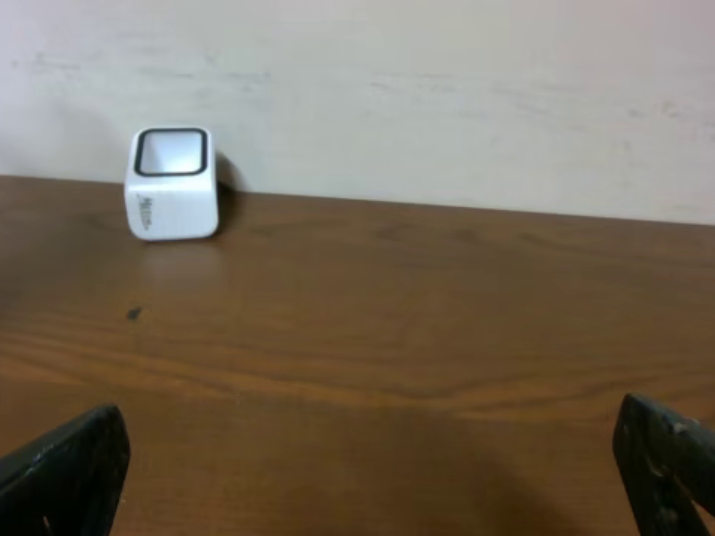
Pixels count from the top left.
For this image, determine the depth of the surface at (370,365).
About 0.352 meters.
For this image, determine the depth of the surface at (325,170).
About 0.600 meters.
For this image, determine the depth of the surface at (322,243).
About 0.512 meters.
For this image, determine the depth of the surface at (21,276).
About 0.436 meters.
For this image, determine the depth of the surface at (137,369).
About 0.340 meters.
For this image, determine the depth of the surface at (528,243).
About 0.531 meters.
